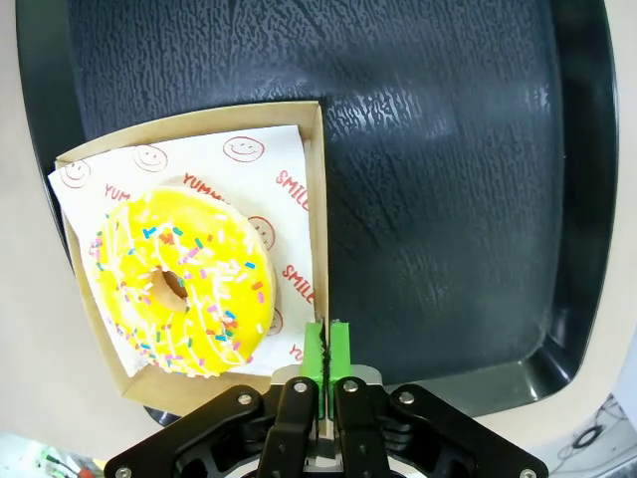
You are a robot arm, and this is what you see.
Question: nearer the camera? the liner paper located at (240, 148) or pixel (26, 246)
Answer: The liner paper located at (240, 148).

Question: Depth reading at pixel (123, 340) (cm)?
Answer: Around 17.3 centimeters.

Question: How far is pixel (561, 416) from me, looking through this camera (cm)?
Answer: Around 23.8 centimeters.

Question: Who's farther from the camera here, pixel (501, 346) or the filled carton located at (200, 126)?
Answer: Pixel (501, 346).

